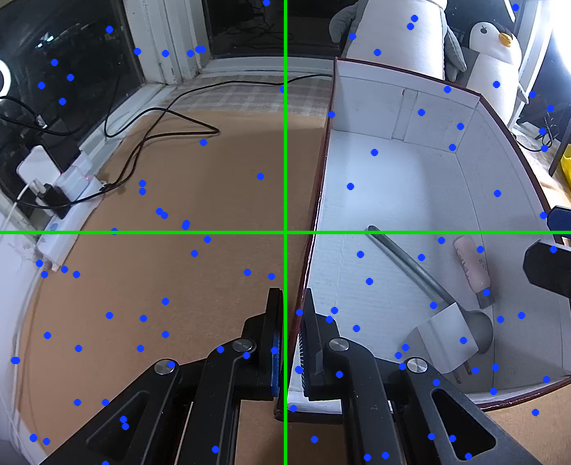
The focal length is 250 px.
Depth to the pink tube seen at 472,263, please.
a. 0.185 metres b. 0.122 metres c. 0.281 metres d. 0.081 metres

a

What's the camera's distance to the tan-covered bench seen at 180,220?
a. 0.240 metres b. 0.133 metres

a

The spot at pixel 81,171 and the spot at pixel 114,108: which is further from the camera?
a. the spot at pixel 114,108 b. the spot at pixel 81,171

a

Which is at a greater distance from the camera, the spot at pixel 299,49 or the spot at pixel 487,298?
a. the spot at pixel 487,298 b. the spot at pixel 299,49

b

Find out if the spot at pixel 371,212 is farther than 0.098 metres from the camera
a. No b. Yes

b

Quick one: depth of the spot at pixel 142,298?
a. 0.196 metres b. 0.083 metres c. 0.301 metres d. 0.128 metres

a

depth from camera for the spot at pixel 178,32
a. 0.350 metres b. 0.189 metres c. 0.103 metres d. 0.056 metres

a

